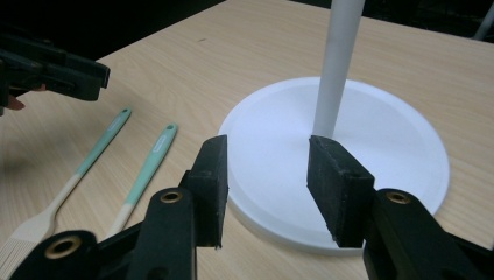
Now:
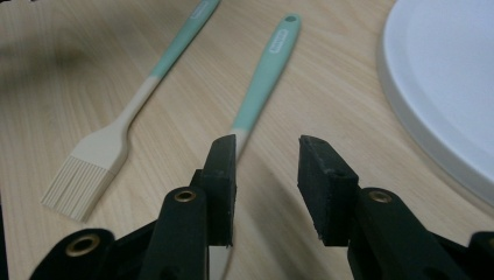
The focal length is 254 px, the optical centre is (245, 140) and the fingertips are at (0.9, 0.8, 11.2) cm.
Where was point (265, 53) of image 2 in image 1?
[150, 152]
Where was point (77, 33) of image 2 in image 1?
[23, 145]
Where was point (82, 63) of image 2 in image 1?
[25, 168]
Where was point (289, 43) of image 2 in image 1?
[166, 144]
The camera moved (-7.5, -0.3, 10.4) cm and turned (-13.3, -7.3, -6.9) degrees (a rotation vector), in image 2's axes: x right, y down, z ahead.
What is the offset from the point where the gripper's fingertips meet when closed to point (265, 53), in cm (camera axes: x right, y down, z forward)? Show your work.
Same point in image 1: (150, 152)
Lens distortion: small
Corrected for the turn = (150, 152) rotated by (13.3, 7.3, 6.9) degrees = (187, 84)
Disparity in x = 187 - 265 = -78 px
Pixels from centre = 187 - 245 = -58 px
Depth = (focal length · move right - pixels from centre · move ahead) / disparity = (254 · (-7.5) - (-58) · 10.4) / (-78) = (-1905 - (-603.2)) / (-78) = -1301.8 / (-78) = 16.7 cm
Right of the camera = (x - centre x) · depth / focal length = (265 - 245) · 16.7 / 254 = 1.3 cm
Down from the camera = (y - centre y) · depth / focal length = (53 - 140) · 16.7 / 254 = -5.7 cm
Offset = (right, down, depth) - fingertips = (1.3, -5.7, 16.7) - (0.9, 0.8, 11.2) = (0.4, -6.5, 5.5) cm
Would closing now pinch that exact spot? no
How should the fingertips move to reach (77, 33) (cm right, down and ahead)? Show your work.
Same point in image 1: (23, 145)
Lens distortion: small
Corrected for the turn = (23, 145) rotated by (13.3, 7.3, 6.9) degrees = (73, 64)
Disparity in y = 64 - 33 = 31 px
Pixels from centre = 64 - 140 = -76 px
Depth = (focal length · move down - pixels from centre · move ahead) / disparity = (254 · (-0.3) - (-76) · 10.4) / 31 = (-76.2 - (-790.4)) / 31 = 714.2 / 31 = 23.0 cm
Right of the camera ≈ -15.4 cm
Down from the camera ≈ -9.8 cm
Offset = (right, down, depth) - fingertips = (-15.4, -9.8, 23.0) - (0.9, 0.8, 11.2) = (-16.3, -10.6, 11.8) cm
Would closing now pinch that exact spot? no
